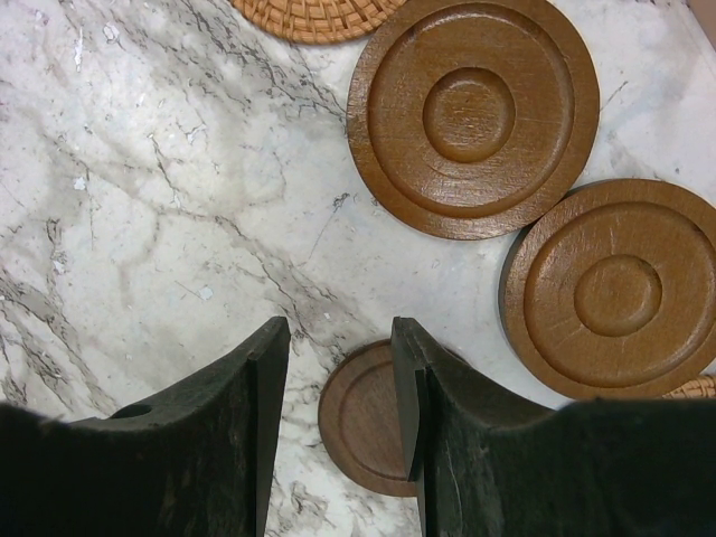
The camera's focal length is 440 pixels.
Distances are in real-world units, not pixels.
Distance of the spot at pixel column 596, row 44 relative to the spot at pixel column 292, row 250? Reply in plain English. Straight-line distance, the spot at pixel column 292, row 250 to the spot at pixel column 596, row 44: 16.7 cm.
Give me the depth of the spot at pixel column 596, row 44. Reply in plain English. Measured from the camera, the spot at pixel column 596, row 44 is 19.2 cm away.
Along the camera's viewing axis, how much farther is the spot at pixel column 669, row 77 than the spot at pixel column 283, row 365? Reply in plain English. How much farther the spot at pixel column 669, row 77 is than the spot at pixel column 283, row 365 from the camera: 5.7 cm.
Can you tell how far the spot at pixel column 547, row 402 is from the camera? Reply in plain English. Relative to the camera, the spot at pixel column 547, row 402 sits at a depth of 22.8 cm.
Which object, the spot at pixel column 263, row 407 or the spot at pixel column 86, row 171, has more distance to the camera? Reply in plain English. Of the spot at pixel column 263, row 407 and the spot at pixel column 86, row 171, the one farther from the camera is the spot at pixel column 86, row 171.
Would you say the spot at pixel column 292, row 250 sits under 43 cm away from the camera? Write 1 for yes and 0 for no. 1
